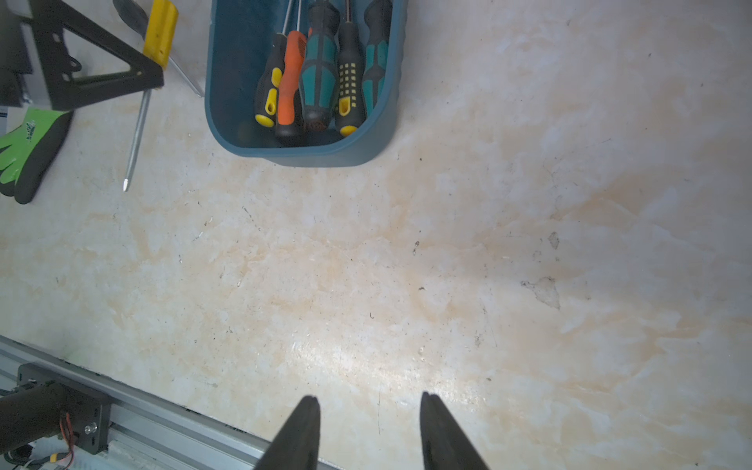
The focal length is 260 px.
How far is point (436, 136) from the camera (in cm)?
22.7
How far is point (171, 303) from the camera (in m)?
0.317
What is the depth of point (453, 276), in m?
0.220
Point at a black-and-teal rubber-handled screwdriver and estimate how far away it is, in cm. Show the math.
Location: (319, 65)
Edge pixels: (303, 64), (336, 65)
Size in pixels = √((336 - 303)² + (65 - 64)²) = 33 px
Actual size ≈ 2.5 cm
Depth = focal length × actual size / size in pixels = 260 × 2.5 / 33 = 19.7 cm
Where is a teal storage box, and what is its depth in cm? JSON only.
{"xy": [246, 22], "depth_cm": 24.2}
